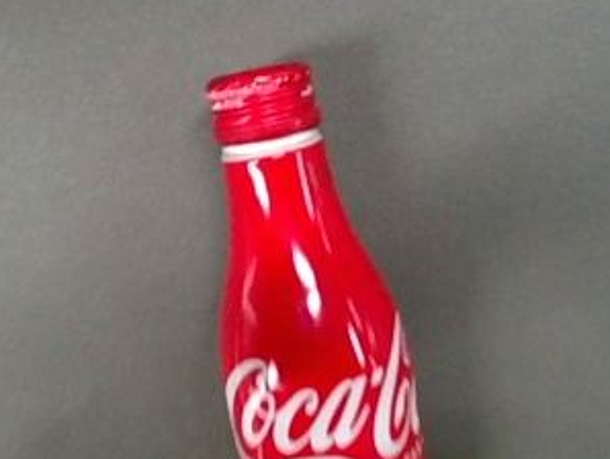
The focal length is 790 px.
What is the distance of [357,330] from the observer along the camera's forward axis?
0.19 metres

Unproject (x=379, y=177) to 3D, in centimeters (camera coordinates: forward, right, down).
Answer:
(23.1, 2.1, -1.5)

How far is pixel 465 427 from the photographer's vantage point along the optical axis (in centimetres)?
24.7

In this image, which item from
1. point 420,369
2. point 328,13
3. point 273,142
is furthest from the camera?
point 420,369

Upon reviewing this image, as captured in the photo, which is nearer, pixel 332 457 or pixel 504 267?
pixel 332 457

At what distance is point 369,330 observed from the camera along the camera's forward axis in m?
0.20

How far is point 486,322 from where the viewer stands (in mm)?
240

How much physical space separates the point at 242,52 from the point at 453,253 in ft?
0.28

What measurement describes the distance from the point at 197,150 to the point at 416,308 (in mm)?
80

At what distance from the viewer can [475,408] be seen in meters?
0.25

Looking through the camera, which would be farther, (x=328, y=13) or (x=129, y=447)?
(x=129, y=447)

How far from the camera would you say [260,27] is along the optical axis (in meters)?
0.22

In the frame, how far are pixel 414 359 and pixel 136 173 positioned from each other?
0.332 ft

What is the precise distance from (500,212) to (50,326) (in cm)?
14.2

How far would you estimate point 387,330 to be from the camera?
0.20m

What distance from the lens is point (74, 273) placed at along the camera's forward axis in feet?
0.79

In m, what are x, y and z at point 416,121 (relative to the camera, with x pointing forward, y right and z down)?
(0.227, 0.031, -0.031)

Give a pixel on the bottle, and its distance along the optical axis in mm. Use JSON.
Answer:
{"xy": [316, 386], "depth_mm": 191}
